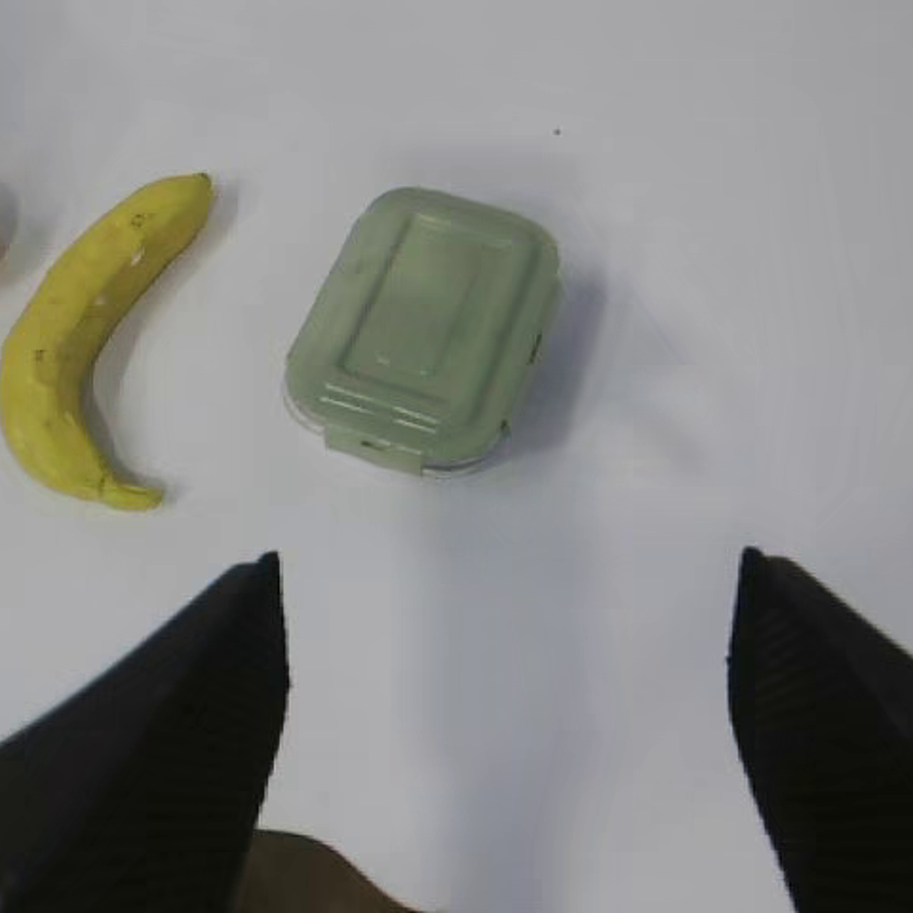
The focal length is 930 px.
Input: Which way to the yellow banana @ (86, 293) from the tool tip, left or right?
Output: Left, I think.
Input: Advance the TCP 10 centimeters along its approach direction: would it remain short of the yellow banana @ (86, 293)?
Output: Yes.
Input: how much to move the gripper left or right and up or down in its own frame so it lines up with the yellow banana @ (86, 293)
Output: Move 19.5 centimeters to the left and 5.7 centimeters down.
